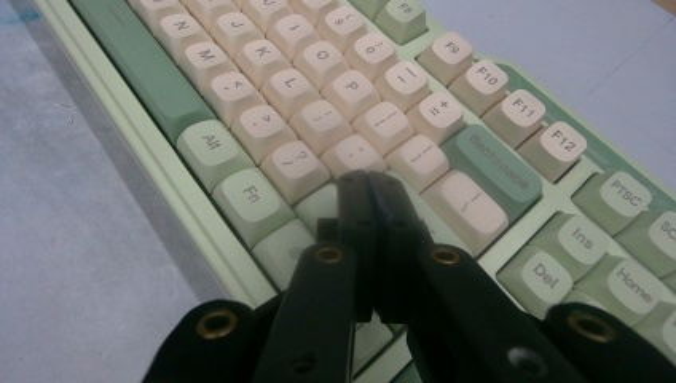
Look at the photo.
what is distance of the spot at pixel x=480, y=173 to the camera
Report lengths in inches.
4.7
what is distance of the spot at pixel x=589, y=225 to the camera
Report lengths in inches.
4.5
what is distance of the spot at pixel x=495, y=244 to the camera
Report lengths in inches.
4.6
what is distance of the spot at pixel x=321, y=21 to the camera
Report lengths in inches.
5.8
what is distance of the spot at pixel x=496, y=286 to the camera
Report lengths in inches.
2.5
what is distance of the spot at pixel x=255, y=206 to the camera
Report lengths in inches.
4.2
